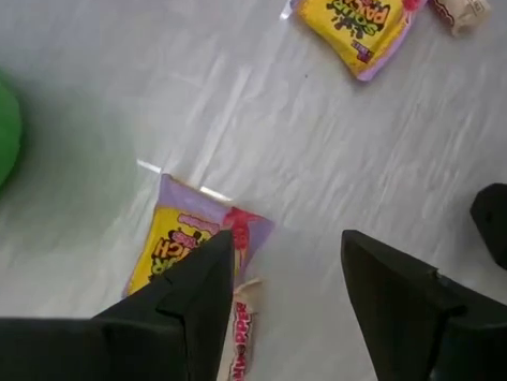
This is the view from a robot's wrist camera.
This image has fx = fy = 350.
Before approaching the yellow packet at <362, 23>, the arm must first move 2.3 inches right and 3.2 inches up.
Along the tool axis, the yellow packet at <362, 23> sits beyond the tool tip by 5.9 inches.
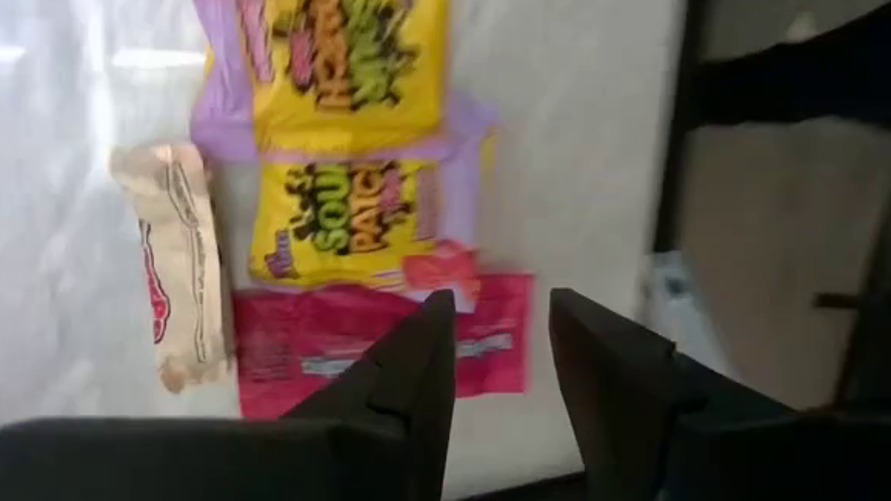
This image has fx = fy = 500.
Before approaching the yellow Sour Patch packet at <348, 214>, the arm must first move 1.7 inches left and 0.2 inches up.
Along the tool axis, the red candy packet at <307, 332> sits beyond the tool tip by 2.0 inches.
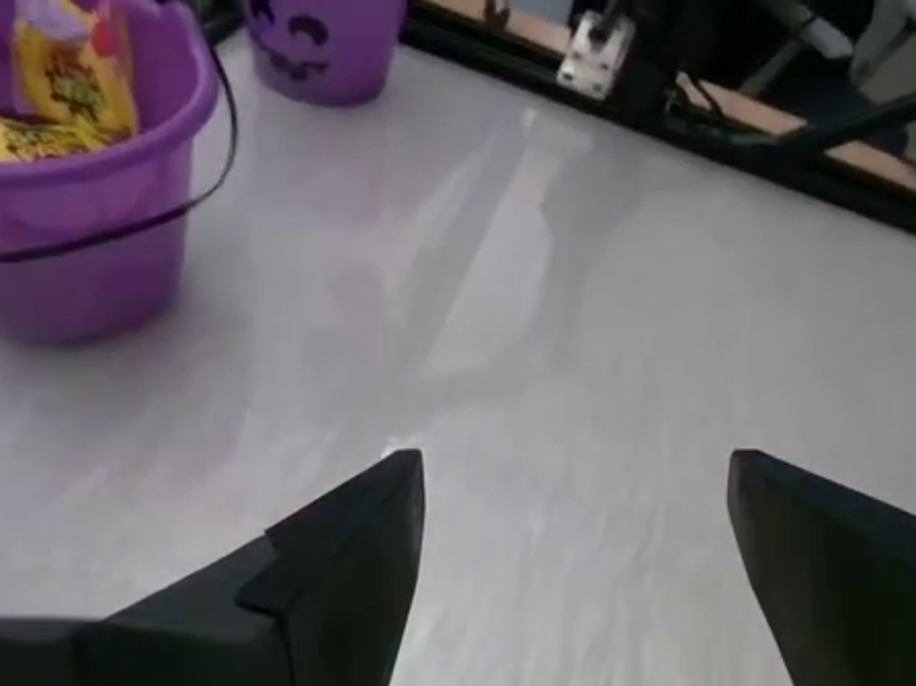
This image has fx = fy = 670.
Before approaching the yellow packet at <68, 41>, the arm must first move 9.2 inches left and 3.9 inches up.
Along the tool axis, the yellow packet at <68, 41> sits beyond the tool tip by 10.4 inches.
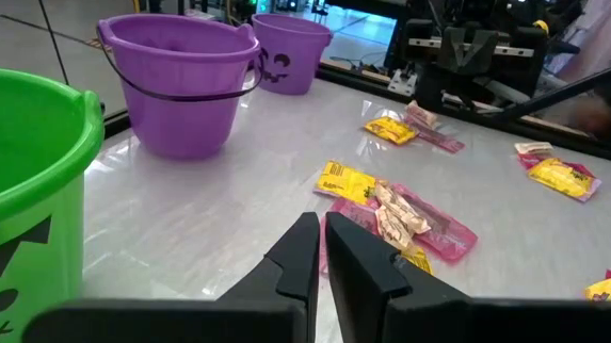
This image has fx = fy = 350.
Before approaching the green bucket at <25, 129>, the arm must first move 7.4 inches left and 0.2 inches up.
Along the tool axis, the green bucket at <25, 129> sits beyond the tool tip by 5.1 inches.
